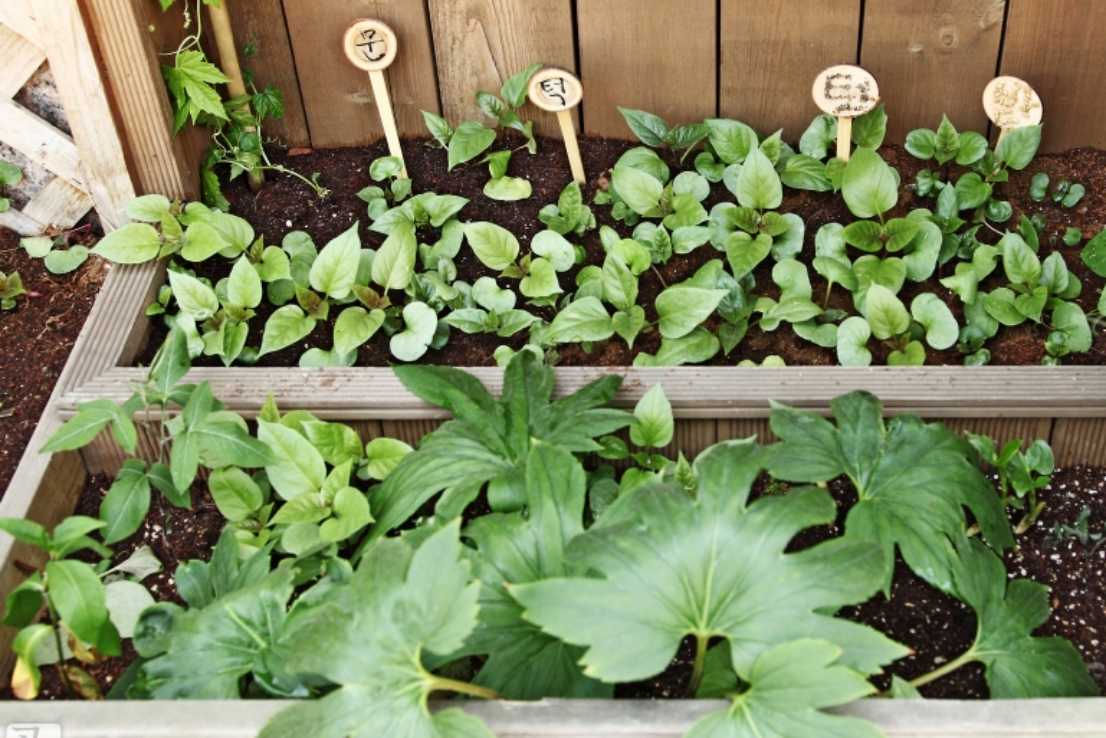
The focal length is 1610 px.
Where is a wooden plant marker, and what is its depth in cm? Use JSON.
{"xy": [374, 61], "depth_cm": 139.5}
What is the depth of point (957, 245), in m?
1.377
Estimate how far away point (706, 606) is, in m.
1.033
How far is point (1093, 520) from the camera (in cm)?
123.5
